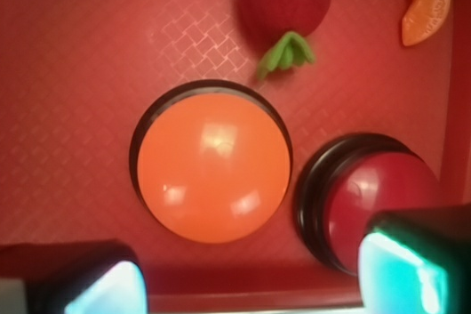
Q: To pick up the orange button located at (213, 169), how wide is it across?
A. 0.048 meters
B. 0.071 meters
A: B.
